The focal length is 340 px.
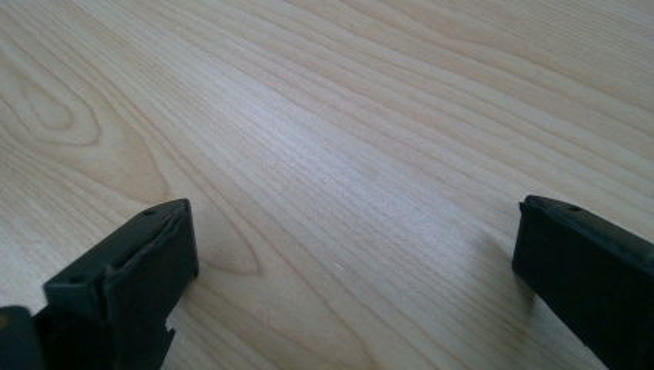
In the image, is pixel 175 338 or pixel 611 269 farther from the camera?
pixel 175 338

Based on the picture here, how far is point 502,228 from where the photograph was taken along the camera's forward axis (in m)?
0.108

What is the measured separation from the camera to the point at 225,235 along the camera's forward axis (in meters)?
0.106

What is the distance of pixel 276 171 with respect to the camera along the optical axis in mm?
116

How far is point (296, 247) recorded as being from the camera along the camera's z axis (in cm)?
10.4

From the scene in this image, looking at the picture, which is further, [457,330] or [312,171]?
[312,171]

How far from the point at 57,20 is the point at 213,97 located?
0.290 ft

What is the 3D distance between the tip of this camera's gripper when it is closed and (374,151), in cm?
2.1

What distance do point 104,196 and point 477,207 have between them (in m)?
0.124

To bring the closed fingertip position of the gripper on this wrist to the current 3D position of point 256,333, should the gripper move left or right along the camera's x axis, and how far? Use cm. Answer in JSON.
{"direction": "left", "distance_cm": 2.8}

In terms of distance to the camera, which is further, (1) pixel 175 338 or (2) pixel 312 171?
(2) pixel 312 171

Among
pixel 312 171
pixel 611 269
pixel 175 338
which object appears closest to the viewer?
pixel 611 269

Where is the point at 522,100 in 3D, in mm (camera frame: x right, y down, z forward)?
(77, -33, 130)

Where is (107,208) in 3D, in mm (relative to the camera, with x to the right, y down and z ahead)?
(-72, 8, 109)

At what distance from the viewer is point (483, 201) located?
11.2 centimetres

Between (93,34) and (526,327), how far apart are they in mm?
198

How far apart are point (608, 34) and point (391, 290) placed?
0.151 meters

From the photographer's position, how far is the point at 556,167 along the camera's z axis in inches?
4.64

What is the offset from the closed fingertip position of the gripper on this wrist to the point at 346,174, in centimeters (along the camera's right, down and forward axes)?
(-0.2, -1.0, 0.3)

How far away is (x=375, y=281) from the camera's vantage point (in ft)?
0.328

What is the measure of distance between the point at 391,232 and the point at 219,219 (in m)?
0.055

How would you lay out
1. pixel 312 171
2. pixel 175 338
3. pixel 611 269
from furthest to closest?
pixel 312 171 > pixel 175 338 > pixel 611 269

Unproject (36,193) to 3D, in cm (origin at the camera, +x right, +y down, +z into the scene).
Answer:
(-9.7, 0.3, 11.1)

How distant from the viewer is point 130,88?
0.432 ft

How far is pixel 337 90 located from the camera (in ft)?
0.433

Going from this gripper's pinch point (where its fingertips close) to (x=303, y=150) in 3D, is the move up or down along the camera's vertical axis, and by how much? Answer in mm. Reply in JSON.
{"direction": "up", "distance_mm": 19}

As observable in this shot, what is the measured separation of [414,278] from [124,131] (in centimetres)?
11.3
